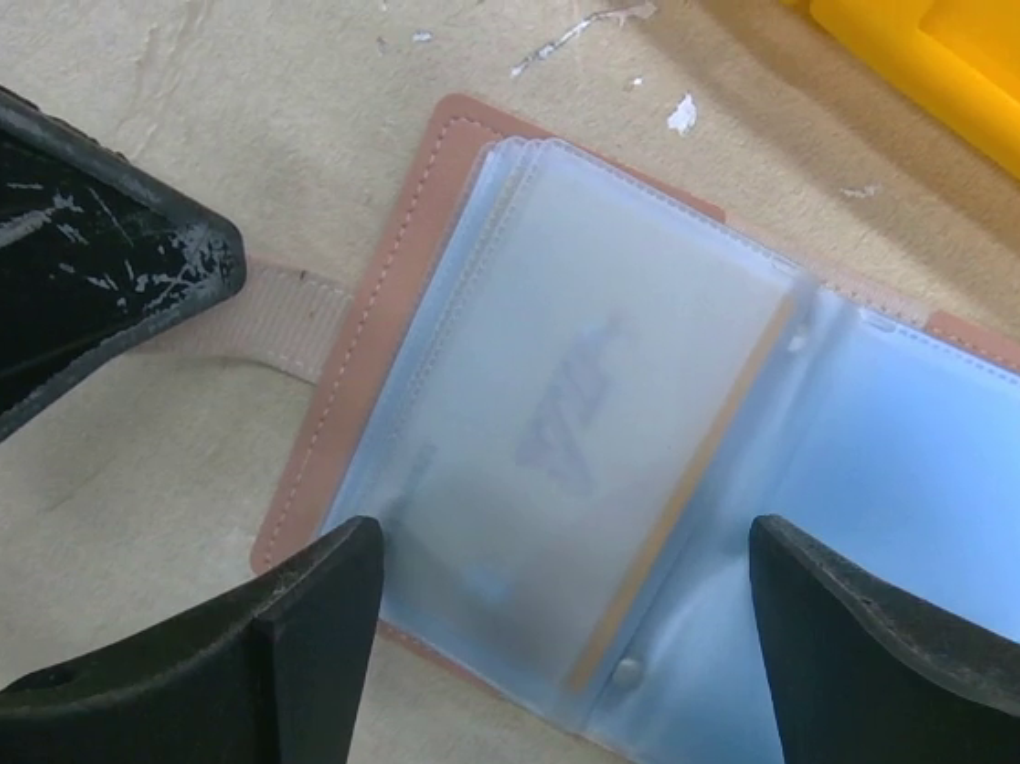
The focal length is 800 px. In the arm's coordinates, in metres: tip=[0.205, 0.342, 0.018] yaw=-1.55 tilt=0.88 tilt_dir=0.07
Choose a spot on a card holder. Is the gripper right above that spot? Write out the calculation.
Card holder: pixel (609, 384)
Going straight down, the gripper lands at: (566, 531)
Error right in the picture ~ 0.009 m
Error up in the picture ~ 0.028 m
Picture right, in the arm's axes = (cos(yaw), sin(yaw)) = (cos(-1.55), sin(-1.55)) = (0.021, -1.000)
Picture up, in the arm's axes = (-sin(yaw), cos(yaw)) = (1.000, 0.021)
Move = error right * picture right + error up * picture up = 0.009 * (0.021, -1.000) + 0.028 * (1.000, 0.021) = (0.028, -0.008) m
Goal = tip + move = (0.205, 0.342) + (0.028, -0.008) = (0.233, 0.334) m
Length of the move = sqrt(0.028**2 + (-0.008)**2) = 0.029 m
Lined up (within 0.02 m)? 0.029 >= 0.02, so no
